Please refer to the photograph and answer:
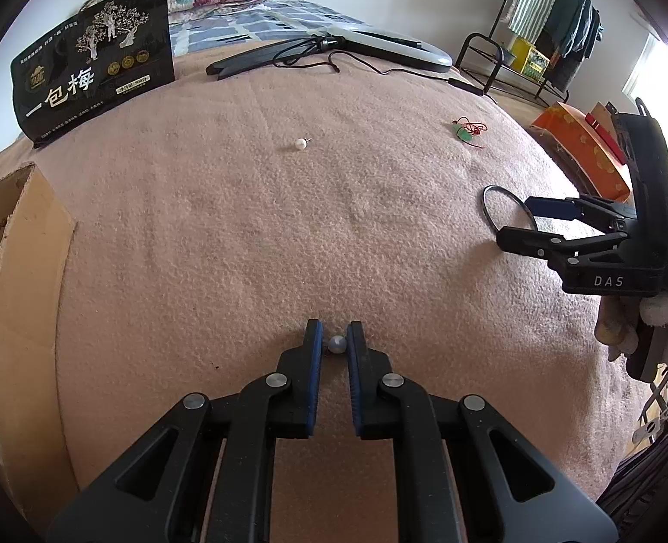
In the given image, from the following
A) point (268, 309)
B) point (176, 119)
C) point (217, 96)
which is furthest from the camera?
point (217, 96)

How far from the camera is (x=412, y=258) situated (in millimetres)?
150

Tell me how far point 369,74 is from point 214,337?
348 mm

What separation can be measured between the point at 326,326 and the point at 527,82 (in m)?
3.015

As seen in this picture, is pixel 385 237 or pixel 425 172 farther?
pixel 425 172

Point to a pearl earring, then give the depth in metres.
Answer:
(336, 344), 0.118 metres

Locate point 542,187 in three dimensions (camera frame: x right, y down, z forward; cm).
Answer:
(24.3, -9.4, 22.8)

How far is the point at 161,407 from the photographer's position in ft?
0.306

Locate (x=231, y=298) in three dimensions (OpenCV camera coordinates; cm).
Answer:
(-5.0, 1.4, 12.4)

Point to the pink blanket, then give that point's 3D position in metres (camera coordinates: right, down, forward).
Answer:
[288, 231], at (-0.026, -0.023, 0.147)

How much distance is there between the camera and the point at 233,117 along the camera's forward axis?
0.192 m

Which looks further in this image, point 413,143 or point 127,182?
point 413,143

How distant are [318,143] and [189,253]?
0.124m

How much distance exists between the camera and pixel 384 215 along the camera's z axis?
163mm

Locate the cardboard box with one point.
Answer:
(20, 257)

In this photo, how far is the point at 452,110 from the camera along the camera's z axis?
0.265 m

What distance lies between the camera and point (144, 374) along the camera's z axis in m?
0.098

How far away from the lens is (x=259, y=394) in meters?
0.072

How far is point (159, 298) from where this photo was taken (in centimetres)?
11.6

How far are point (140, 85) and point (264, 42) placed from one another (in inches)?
8.53
